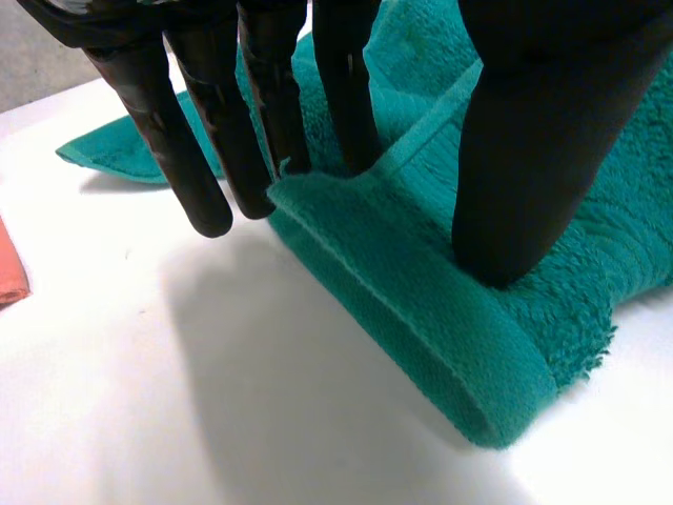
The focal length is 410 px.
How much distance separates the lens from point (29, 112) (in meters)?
0.510

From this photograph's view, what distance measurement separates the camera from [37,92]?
565 millimetres

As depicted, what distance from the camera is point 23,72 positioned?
549 millimetres

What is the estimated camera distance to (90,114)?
423 millimetres

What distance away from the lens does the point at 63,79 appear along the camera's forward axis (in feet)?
1.879

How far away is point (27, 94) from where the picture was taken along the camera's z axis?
1.841 ft
